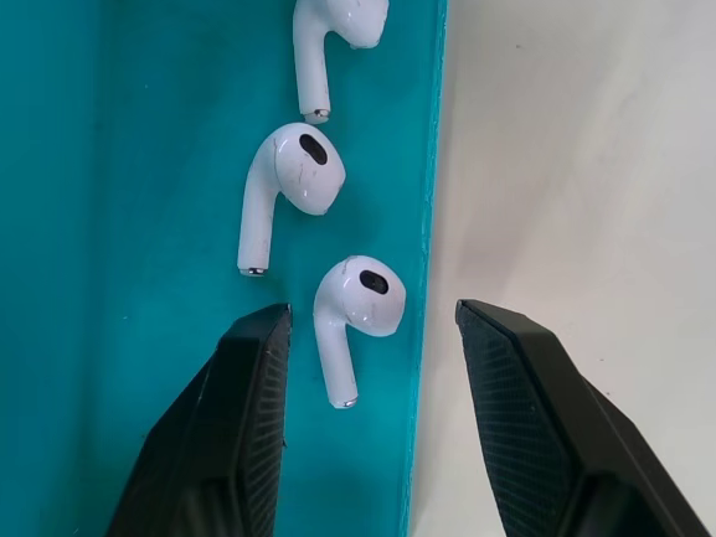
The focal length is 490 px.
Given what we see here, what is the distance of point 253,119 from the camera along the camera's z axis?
109 millimetres

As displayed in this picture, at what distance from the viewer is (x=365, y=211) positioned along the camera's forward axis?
0.117 meters

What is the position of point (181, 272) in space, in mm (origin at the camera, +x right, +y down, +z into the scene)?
(-40, 1, 111)

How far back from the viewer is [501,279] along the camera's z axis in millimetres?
125

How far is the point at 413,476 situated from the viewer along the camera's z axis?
0.120m

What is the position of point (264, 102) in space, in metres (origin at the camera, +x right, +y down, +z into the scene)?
(-0.021, -0.037, 0.109)

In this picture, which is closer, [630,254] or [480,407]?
[480,407]

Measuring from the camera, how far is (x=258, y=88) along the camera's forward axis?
4.30 inches

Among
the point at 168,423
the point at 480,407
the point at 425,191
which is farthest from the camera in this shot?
the point at 425,191

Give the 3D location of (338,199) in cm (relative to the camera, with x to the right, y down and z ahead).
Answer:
(-0.5, -1.7, 11.7)

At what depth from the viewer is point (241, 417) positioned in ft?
0.204

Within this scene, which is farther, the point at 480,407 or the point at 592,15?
the point at 592,15

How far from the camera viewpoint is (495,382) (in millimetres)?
80

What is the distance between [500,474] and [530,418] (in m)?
0.016

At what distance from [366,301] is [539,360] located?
4.0 cm

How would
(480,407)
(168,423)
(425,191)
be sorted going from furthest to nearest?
(425,191) → (480,407) → (168,423)

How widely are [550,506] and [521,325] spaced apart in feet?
0.093

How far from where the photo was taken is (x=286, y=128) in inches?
3.81

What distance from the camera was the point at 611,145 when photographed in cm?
12.9

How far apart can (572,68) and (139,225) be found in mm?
114

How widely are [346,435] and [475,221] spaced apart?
61 millimetres

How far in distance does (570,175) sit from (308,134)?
7.2 centimetres

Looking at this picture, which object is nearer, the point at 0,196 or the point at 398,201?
the point at 0,196
